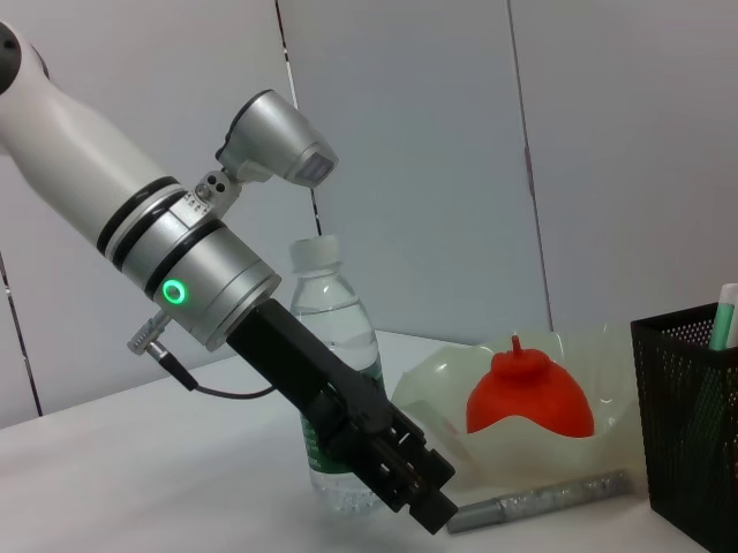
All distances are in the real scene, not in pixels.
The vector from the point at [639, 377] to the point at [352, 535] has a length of 8 inches.
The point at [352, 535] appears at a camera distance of 17 inches.
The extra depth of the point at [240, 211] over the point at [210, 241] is 23 inches.
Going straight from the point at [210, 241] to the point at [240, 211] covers 24 inches.
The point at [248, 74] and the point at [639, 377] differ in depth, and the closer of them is the point at [639, 377].
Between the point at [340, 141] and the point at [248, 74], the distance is 6 inches.
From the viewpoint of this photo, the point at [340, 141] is 36 inches away.
